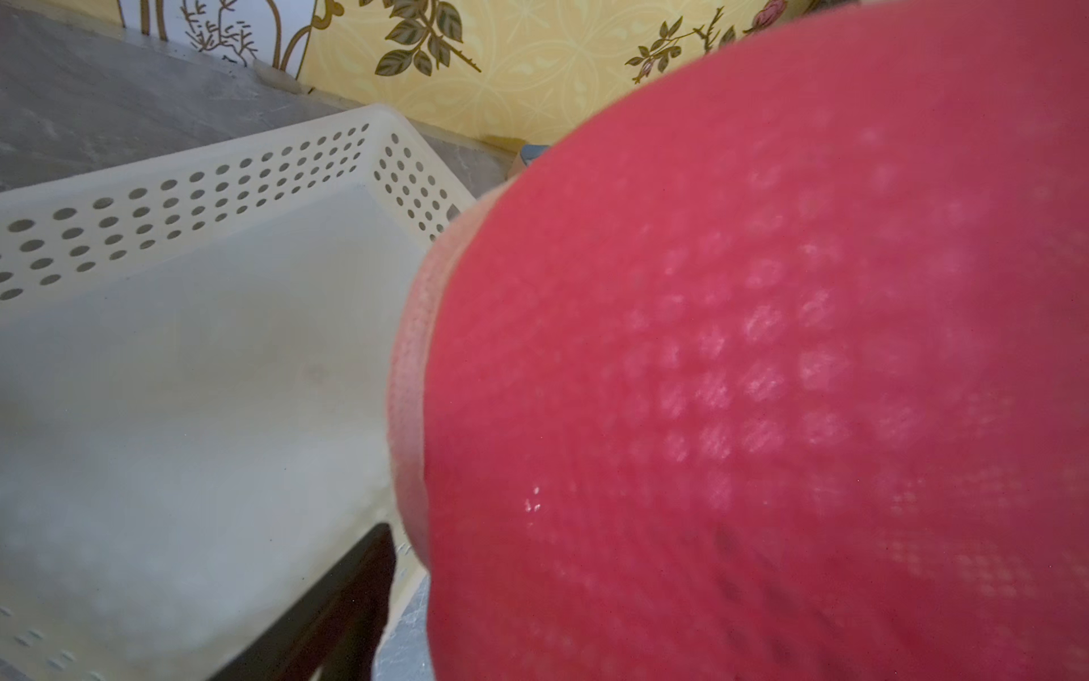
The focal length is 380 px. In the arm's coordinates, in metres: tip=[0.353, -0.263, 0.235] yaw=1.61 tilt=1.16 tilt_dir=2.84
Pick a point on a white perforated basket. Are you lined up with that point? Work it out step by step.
White perforated basket: pixel (206, 277)
Spot straight below the gripper: (331, 575)
Gap right in the image ≈ -0.128 m
Gap up in the image ≈ 0.164 m
Image right, in the arm's axes = (cos(yaw), sin(yaw)) = (cos(1.61), sin(1.61)) = (-0.039, 0.999)
Image up, in the arm's axes = (-sin(yaw), cos(yaw)) = (-0.999, -0.039)
Move = gap right * image right + gap up * image up = -0.128 * (-0.039, 0.999) + 0.164 * (-0.999, -0.039) = (-0.159, -0.134) m
Target = tip + move = (0.353, -0.263) + (-0.159, -0.134) = (0.194, -0.397) m
Length of the move = sqrt((-0.159)^2 + (-0.134)^2) = 0.208 m
Lined up (within 0.02 m)? 0.208 >= 0.02, so no
